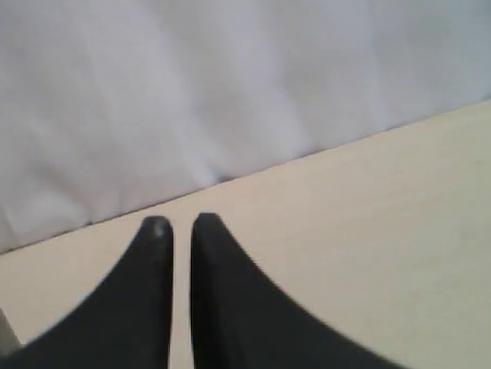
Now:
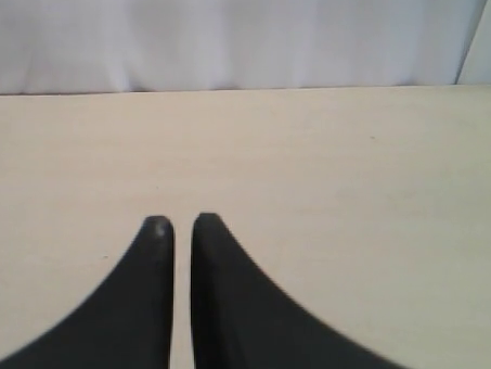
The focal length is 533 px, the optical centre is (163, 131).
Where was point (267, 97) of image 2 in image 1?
[353, 150]
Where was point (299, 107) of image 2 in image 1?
[390, 151]
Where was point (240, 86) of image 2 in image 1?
[322, 147]
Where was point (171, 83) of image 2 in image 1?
[254, 164]
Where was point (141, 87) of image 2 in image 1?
[227, 176]
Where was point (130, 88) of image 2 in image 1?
[216, 180]
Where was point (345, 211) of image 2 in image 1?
[472, 251]
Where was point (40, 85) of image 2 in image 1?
[133, 202]
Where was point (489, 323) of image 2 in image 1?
out of view
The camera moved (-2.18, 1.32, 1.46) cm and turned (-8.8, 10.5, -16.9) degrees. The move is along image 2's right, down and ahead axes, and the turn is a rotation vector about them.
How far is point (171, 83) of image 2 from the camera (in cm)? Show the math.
In image 1: (254, 164)
Lens distortion: small
Corrected for the turn = (254, 164) rotated by (8.8, -10.5, 16.9) degrees = (155, 94)
Disparity in x = 155 - 171 = -16 px
Pixels from centre = 155 - 163 = -8 px
Depth = (focal length * move right - pixels from centre * move ahead) / disparity = (533 * (-2.18) - (-8) * 1.46) / (-16) = (-1161.94 - (-11.68)) / (-16) = -1150.26 / (-16) = 71.9 cm
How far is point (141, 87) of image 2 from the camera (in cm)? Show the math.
In image 1: (227, 176)
Lens distortion: small
Corrected for the turn = (227, 176) rotated by (8.8, -10.5, 16.9) degrees = (126, 97)
Disparity in x = 126 - 141 = -15 px
Pixels from centre = 126 - 163 = -37 px
Depth = (focal length * move right - pixels from centre * move ahead) / disparity = (533 * (-2.18) - (-37) * 1.46) / (-15) = (-1161.94 - (-54.02)) / (-15) = -1107.92 / (-15) = 73.9 cm
